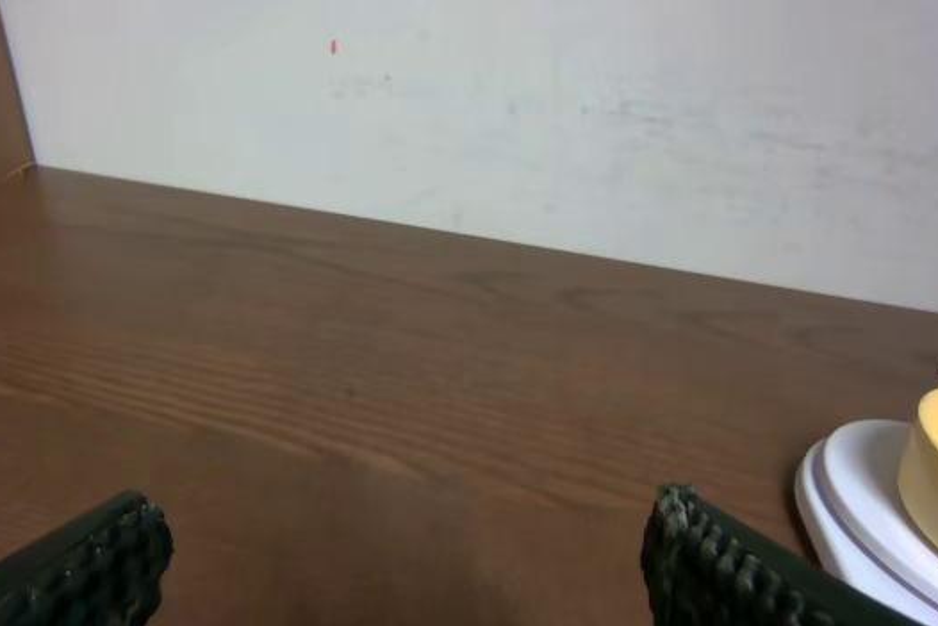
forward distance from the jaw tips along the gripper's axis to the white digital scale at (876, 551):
4.9 in
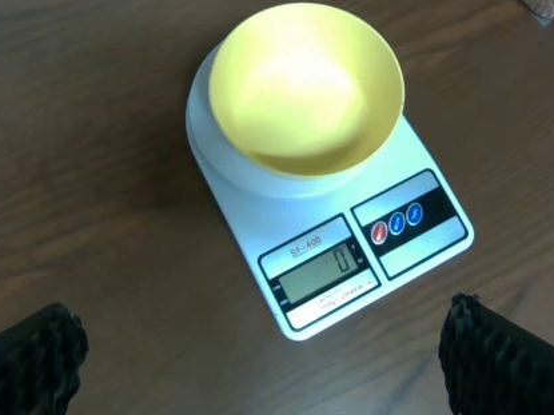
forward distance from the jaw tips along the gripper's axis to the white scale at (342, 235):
7.0 in
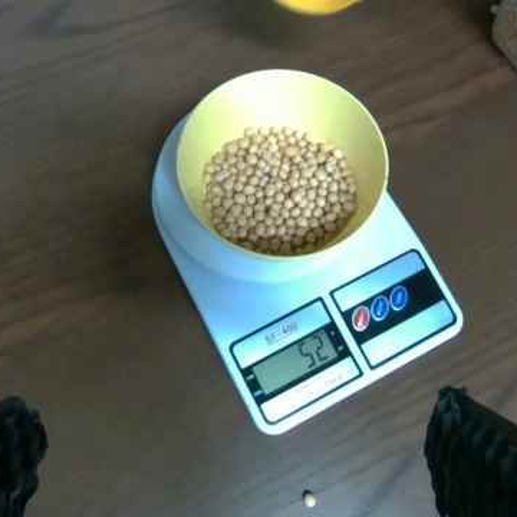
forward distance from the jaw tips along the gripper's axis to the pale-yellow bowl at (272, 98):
9.3 in
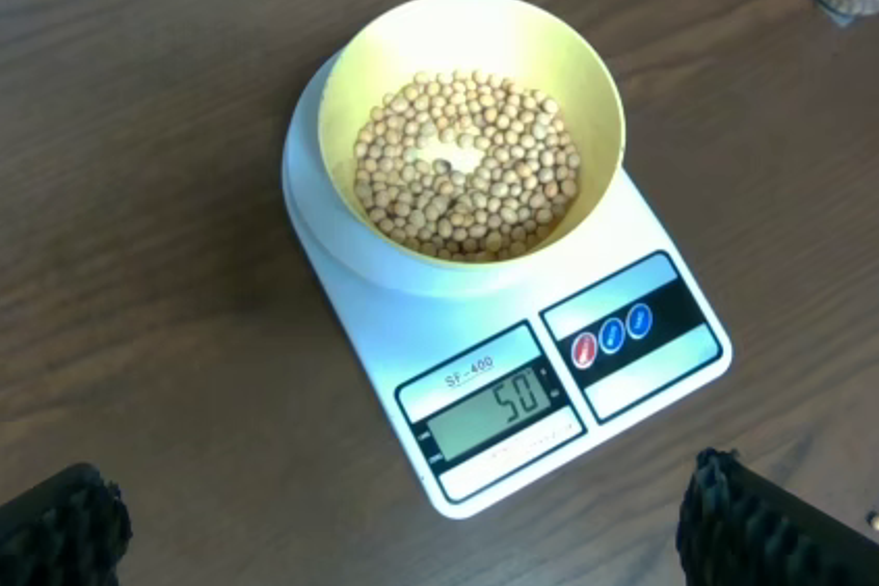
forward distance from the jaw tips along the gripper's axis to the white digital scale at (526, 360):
7.0 in
